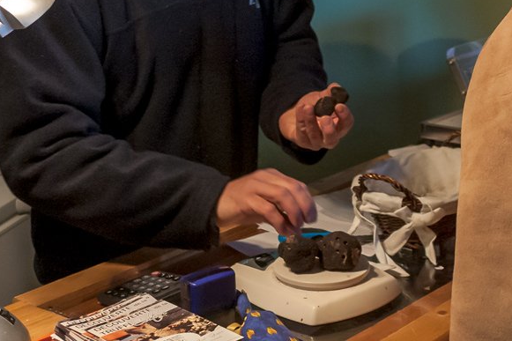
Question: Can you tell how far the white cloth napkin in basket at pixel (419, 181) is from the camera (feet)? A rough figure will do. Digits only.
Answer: 7

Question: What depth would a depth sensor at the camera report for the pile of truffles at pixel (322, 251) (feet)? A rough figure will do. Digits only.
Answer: 5

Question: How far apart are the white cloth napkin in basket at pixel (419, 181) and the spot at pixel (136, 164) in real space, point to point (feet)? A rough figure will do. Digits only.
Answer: 2

